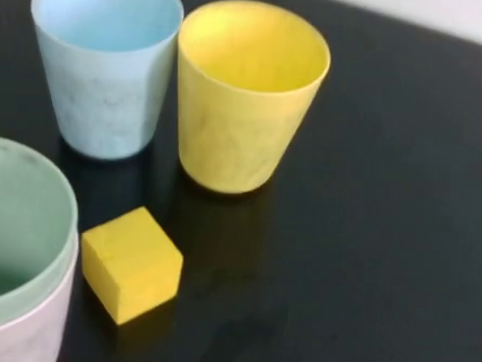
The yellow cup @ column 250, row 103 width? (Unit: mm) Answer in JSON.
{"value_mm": 71}

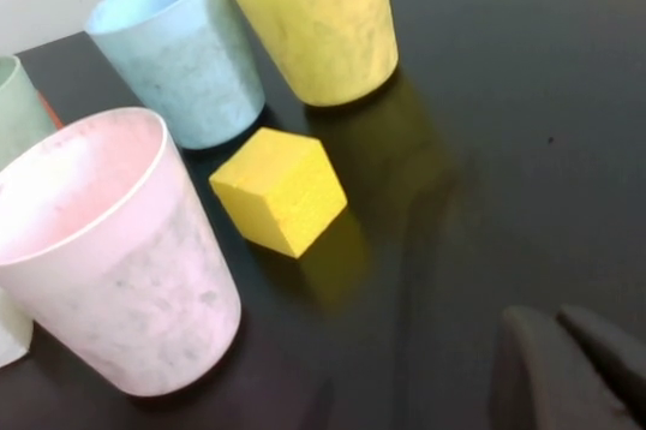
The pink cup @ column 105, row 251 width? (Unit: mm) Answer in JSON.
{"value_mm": 67}

